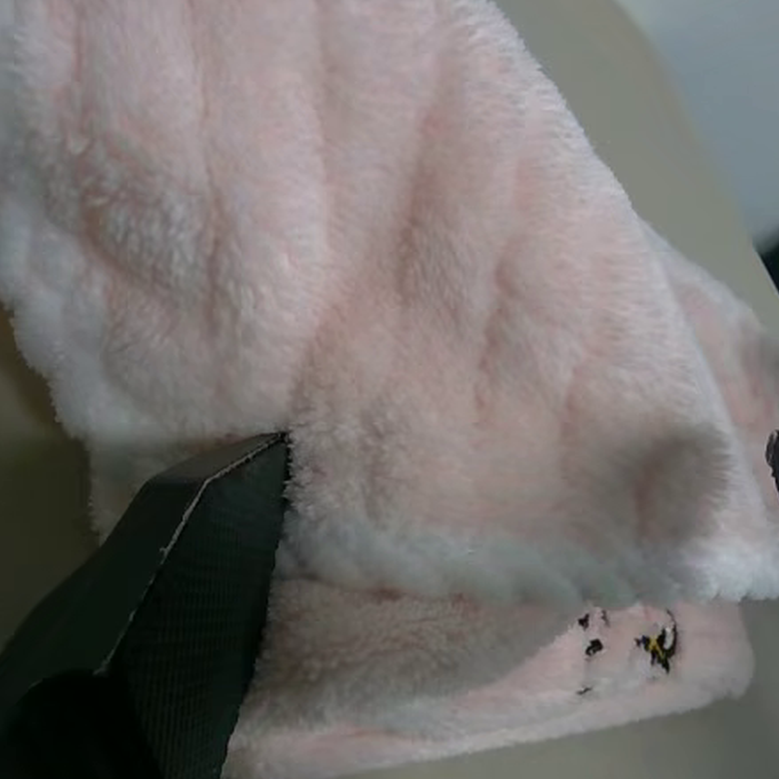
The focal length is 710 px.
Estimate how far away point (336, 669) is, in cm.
8.9
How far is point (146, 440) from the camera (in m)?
0.092
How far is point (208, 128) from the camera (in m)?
0.086
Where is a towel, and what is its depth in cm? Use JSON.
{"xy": [396, 323], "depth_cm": 9.5}
